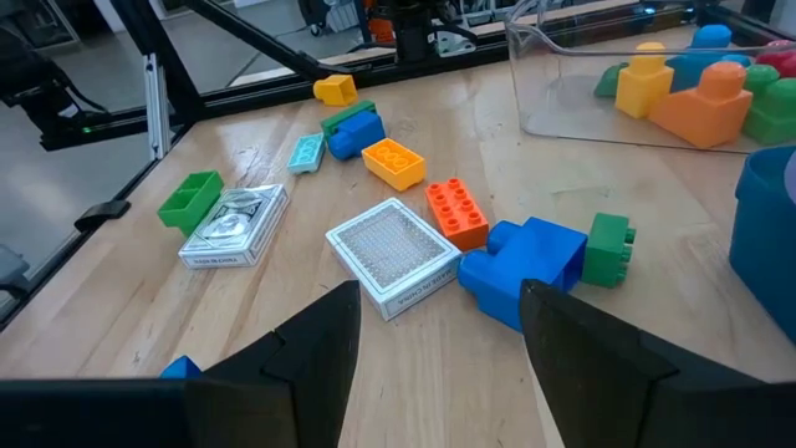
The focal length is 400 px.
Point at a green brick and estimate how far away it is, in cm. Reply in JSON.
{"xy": [608, 247], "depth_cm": 22.9}
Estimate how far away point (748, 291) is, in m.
0.223
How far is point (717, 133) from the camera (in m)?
0.310
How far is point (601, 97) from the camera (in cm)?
35.0
